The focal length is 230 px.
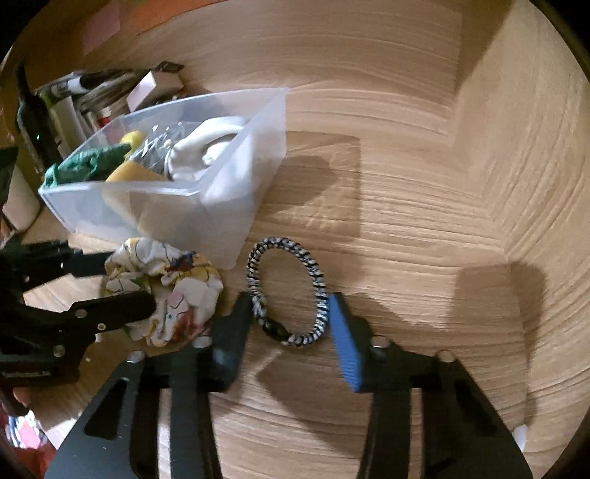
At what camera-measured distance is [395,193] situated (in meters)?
0.18

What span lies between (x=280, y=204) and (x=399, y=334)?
0.419ft

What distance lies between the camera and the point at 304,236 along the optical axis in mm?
158

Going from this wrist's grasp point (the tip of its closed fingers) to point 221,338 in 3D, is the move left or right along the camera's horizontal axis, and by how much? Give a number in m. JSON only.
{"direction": "left", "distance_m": 0.027}

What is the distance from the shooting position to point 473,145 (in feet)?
0.60

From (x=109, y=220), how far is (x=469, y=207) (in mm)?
312

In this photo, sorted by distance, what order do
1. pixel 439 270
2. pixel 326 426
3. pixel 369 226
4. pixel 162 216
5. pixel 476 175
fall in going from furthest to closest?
pixel 476 175 → pixel 369 226 → pixel 439 270 → pixel 162 216 → pixel 326 426

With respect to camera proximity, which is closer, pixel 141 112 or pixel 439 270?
pixel 439 270

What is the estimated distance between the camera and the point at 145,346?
111 mm

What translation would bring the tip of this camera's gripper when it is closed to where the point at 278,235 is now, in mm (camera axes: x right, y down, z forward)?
(-9, -42, 31)

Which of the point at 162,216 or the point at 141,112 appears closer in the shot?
the point at 162,216

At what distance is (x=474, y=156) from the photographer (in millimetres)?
185

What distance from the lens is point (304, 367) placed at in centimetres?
10.4

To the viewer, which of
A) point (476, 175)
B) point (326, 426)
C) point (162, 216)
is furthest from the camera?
point (476, 175)

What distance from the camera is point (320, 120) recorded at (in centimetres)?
28.7

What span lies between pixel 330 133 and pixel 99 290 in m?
0.30

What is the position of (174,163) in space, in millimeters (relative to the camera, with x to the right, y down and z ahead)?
(-90, -63, 153)

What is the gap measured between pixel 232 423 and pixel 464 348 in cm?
13.9

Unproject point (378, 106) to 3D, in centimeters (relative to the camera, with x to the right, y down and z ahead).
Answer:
(13.0, -20.0, 26.9)

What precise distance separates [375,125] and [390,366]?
307 mm

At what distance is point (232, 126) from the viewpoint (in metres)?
0.14

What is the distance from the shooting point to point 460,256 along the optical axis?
13.6 centimetres

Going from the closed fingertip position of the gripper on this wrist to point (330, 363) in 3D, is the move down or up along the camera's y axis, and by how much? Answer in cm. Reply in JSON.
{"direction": "down", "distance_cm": 2.5}

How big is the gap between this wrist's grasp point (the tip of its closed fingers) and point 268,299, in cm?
1.4

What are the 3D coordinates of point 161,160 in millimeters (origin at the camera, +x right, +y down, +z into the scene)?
(-103, -67, 153)

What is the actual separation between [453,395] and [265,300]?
10.6 cm

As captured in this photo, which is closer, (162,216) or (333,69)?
(162,216)
